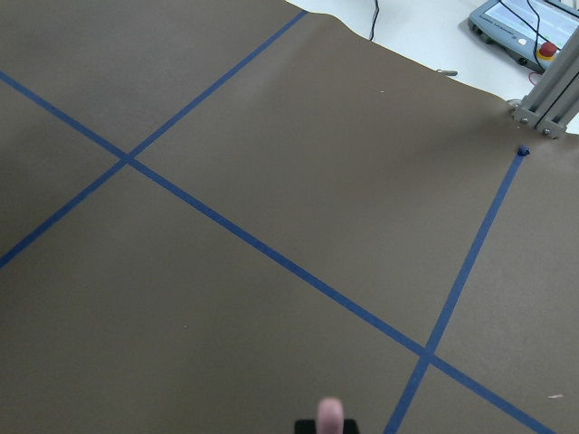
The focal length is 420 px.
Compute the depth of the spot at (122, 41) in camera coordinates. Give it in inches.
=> 24.4 inches
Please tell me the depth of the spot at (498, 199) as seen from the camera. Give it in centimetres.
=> 51.8 centimetres
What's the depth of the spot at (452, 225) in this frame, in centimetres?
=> 49.2 centimetres
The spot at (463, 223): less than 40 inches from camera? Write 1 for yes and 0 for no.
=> 1
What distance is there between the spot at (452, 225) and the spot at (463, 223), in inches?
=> 0.6 inches
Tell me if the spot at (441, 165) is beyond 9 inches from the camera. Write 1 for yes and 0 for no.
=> 1
